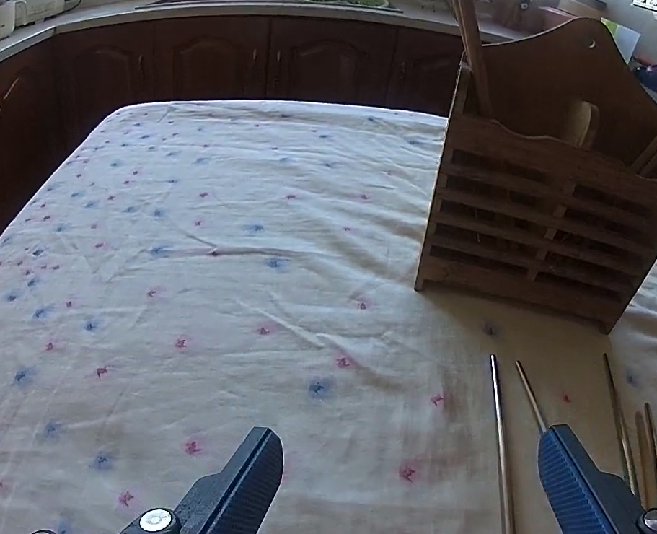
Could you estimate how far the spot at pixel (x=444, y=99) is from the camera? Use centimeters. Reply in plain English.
The depth of the spot at pixel (x=444, y=99) is 123.8 cm.
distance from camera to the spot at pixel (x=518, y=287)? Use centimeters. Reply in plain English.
Along the camera's viewing axis, the spot at pixel (x=518, y=287) is 25.6 cm out.
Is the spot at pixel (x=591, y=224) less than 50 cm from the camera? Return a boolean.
True
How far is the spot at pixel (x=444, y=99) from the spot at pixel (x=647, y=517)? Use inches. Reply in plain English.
Between the spot at pixel (x=444, y=99) and the spot at pixel (x=647, y=517), the distance is 52.4 in.
